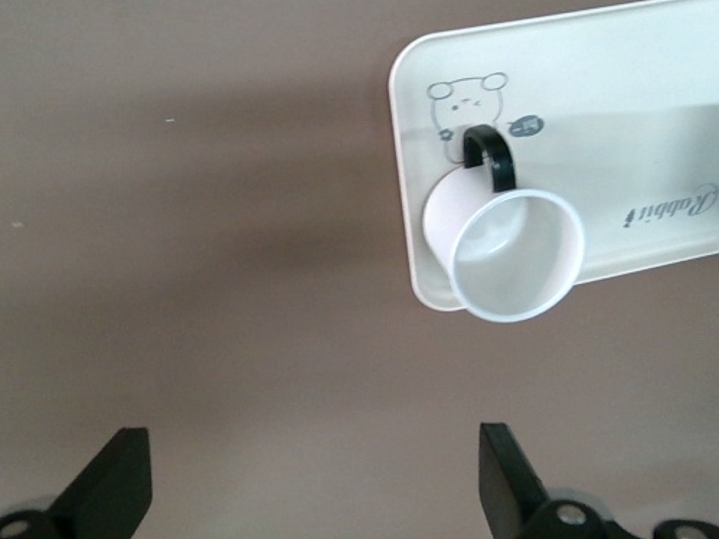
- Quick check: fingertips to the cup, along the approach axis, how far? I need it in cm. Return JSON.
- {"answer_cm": 29.8}
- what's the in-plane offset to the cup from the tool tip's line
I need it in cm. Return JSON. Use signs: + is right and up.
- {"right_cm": 13.7, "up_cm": 2.3}
